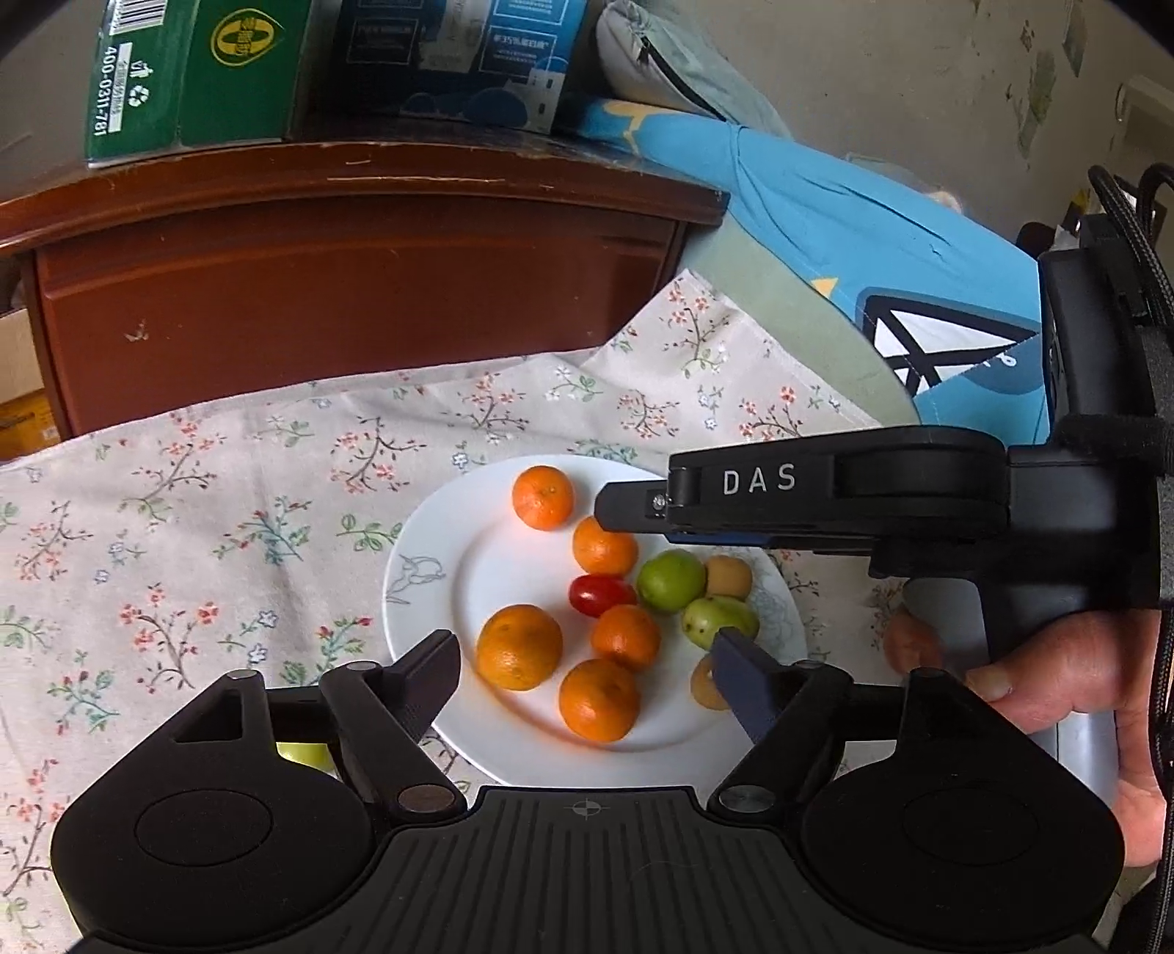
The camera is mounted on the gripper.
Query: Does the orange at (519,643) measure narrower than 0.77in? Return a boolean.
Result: false
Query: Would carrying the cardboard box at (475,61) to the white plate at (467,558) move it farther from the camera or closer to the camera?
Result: closer
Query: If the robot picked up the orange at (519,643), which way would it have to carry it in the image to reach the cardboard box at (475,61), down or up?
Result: up
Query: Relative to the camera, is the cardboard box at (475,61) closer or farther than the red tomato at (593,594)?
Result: farther
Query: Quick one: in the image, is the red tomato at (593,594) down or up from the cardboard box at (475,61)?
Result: down
